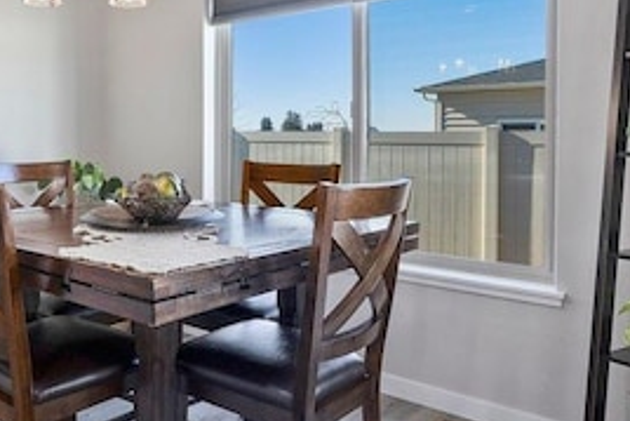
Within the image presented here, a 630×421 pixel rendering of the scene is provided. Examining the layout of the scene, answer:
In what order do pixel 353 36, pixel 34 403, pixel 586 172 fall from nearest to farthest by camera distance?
1. pixel 34 403
2. pixel 586 172
3. pixel 353 36

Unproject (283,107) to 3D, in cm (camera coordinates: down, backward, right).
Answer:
(-57, -349, -19)

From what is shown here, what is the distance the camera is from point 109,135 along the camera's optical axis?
3991 mm

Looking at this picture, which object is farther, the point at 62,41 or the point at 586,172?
the point at 62,41

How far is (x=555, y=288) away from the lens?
2.78 m

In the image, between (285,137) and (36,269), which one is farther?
(285,137)

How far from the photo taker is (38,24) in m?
3.50

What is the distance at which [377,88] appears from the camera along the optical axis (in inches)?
126

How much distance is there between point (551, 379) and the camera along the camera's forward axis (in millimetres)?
2818

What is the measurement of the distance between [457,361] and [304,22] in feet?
5.78

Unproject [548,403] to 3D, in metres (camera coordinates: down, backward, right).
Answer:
(0.71, -2.83, 0.83)

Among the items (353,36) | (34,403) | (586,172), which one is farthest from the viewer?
(353,36)

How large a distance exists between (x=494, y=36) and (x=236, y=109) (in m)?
1.39

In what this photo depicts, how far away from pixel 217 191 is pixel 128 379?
207cm

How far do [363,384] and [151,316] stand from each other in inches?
28.4

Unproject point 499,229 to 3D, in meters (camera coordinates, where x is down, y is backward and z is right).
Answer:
(0.06, -3.02, 0.73)

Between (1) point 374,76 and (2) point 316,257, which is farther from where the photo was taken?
(1) point 374,76

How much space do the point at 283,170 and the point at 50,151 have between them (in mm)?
1847

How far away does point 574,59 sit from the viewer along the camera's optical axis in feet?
8.72

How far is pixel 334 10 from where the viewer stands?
10.7 feet

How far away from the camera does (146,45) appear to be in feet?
12.2

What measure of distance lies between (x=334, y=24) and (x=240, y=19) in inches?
20.9

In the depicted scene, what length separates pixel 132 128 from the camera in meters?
3.86
